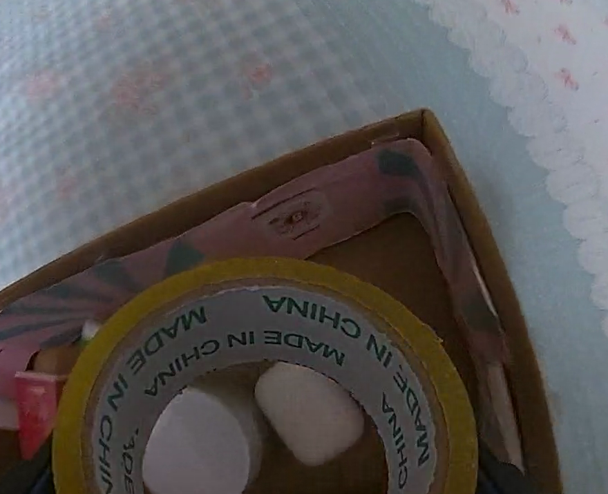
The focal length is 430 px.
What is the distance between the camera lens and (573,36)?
20.7 centimetres

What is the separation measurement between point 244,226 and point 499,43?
19.5cm

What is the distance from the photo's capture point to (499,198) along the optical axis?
205 millimetres

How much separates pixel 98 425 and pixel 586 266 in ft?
0.74

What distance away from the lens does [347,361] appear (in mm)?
111

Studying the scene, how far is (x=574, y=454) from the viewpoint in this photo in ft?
0.56

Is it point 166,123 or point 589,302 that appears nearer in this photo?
point 589,302

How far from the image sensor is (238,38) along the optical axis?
0.851ft

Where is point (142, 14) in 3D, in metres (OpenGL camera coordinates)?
(-0.122, 0.190, -0.284)

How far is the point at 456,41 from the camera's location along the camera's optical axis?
0.738 ft

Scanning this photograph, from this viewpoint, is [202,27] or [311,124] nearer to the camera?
[311,124]

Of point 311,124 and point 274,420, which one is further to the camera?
point 311,124

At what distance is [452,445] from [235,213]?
0.10 m

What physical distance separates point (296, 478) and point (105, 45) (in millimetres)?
341

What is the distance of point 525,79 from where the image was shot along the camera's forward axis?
0.693 ft

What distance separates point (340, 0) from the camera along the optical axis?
0.810ft

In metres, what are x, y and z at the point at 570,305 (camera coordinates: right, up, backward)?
(0.139, -0.026, -0.187)
